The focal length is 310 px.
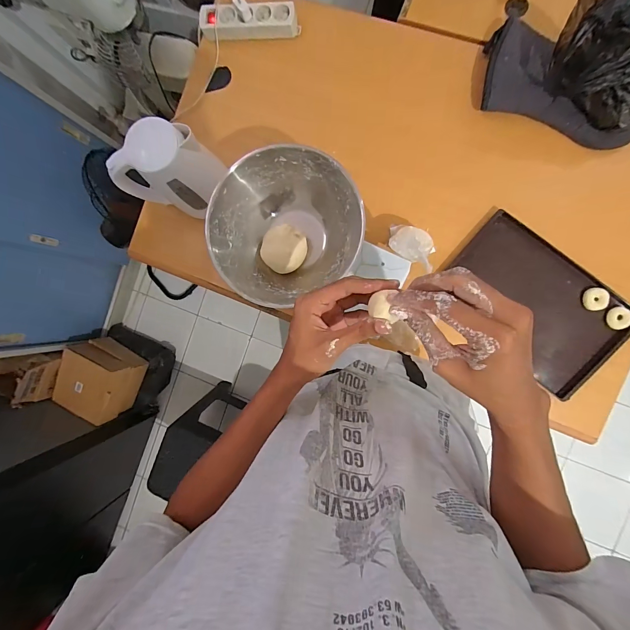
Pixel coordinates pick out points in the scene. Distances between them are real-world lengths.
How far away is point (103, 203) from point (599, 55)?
1.355 m

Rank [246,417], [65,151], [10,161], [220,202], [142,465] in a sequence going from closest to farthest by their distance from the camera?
[246,417]
[220,202]
[10,161]
[65,151]
[142,465]

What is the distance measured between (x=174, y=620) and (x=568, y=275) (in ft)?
2.708

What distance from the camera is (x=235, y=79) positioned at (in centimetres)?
77.0

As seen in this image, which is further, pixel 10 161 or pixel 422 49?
pixel 10 161

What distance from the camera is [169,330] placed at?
1555mm

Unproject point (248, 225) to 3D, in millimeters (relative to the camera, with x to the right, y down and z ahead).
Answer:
(-128, -173, 600)

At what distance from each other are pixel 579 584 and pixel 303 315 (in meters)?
0.356

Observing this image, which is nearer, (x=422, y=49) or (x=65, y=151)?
(x=422, y=49)

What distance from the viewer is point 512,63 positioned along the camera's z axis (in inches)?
24.76

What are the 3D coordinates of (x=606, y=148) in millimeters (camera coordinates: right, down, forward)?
(587, -337, 629)

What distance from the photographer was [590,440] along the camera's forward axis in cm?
66.1

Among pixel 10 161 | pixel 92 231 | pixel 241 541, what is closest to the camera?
pixel 241 541

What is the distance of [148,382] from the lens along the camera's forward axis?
1416 millimetres

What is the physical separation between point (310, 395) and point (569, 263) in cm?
63.8

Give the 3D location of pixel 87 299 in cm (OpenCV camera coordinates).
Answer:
(-105.5, -7.1, 144.6)

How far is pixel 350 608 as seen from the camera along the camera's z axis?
180 millimetres

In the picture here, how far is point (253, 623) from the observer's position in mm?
167

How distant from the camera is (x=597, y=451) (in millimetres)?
1639

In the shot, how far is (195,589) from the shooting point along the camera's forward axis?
19.1cm

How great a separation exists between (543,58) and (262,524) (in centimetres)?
90.0

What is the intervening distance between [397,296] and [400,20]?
0.805 meters

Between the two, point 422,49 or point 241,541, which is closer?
point 241,541
